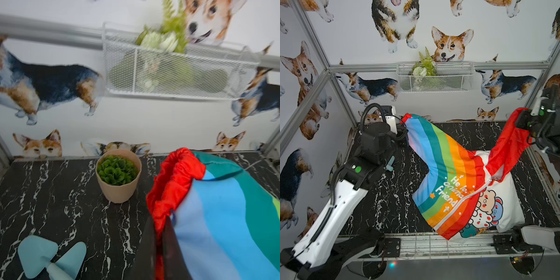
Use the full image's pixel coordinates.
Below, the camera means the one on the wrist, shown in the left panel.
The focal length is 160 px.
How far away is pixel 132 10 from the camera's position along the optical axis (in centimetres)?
37.3

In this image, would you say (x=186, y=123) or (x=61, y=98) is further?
(x=186, y=123)

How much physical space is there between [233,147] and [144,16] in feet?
2.223

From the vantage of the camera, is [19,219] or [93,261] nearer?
[93,261]

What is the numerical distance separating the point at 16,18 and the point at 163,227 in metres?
0.506

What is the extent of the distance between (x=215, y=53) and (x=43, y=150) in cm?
67.4

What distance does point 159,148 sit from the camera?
707mm

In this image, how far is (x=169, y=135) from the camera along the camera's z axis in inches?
26.10

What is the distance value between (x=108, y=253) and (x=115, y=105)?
0.411m

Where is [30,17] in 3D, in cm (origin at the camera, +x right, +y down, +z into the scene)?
(-24.2, -25.9, 38.2)

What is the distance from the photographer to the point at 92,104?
0.538 m

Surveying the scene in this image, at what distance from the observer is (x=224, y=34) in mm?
412

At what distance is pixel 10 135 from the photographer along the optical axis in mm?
583

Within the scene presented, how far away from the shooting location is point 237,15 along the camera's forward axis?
15.08 inches

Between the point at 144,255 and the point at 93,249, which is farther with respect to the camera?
the point at 93,249

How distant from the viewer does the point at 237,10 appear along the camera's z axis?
37.6cm

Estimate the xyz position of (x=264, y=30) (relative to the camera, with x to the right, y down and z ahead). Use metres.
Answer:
(0.366, -0.302, 0.408)

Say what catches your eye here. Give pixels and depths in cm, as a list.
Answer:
- green plant [118,174]: 47.1 cm
